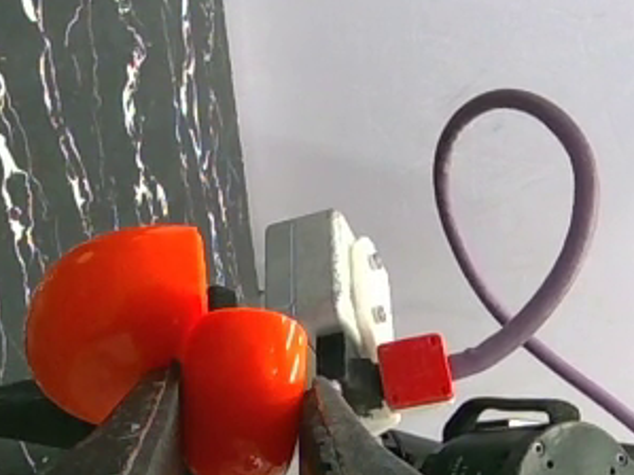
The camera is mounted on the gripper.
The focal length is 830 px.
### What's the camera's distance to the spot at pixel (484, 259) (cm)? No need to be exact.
I'd estimate 82 cm.

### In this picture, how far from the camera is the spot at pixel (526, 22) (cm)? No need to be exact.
Close to 72 cm.

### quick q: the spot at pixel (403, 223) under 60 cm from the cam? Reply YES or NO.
NO

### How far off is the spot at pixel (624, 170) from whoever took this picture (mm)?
Maybe 756 mm.

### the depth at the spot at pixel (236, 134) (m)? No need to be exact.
Maybe 0.75 m.

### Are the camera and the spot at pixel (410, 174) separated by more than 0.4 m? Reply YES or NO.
YES

